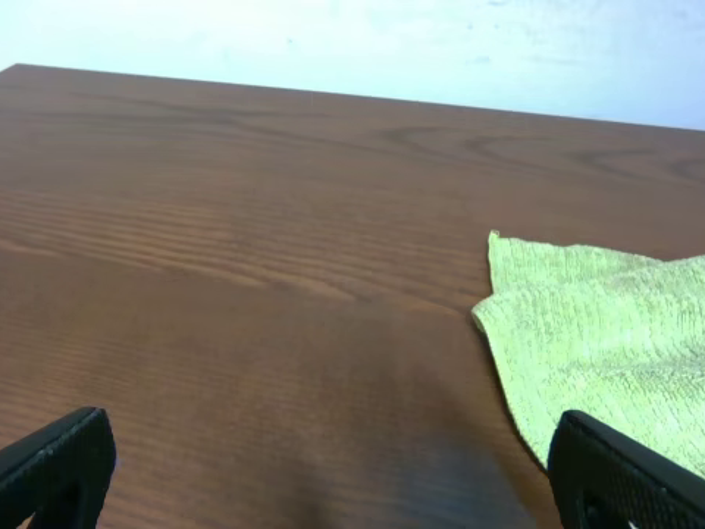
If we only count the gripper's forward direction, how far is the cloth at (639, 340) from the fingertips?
Roughly 17.6 cm.
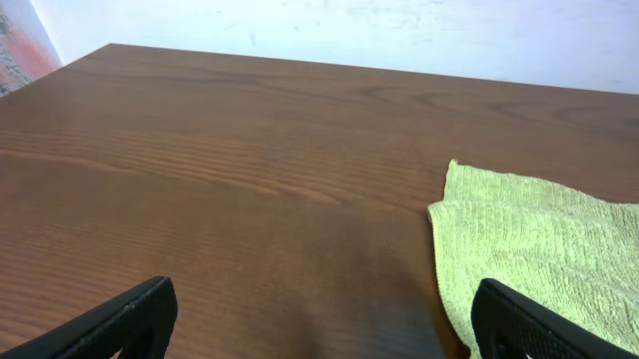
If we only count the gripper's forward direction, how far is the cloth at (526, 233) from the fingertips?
Roughly 17.3 cm.
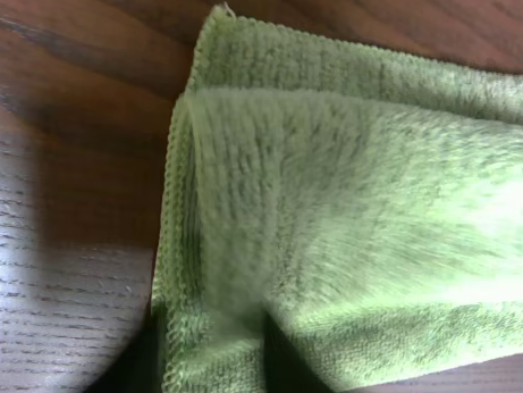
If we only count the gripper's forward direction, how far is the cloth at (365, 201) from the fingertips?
Roughly 3.1 cm.
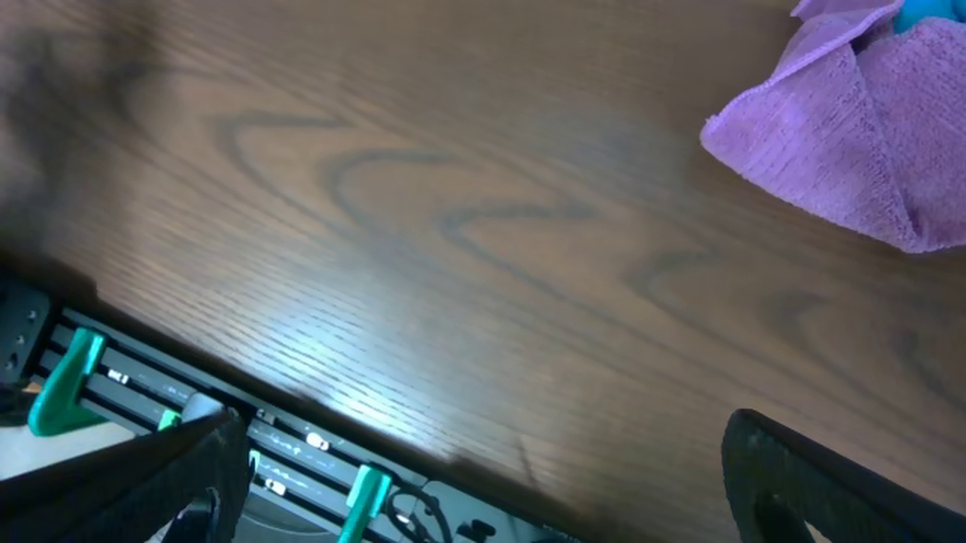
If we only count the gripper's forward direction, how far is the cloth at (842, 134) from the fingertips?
Roughly 21.2 cm.
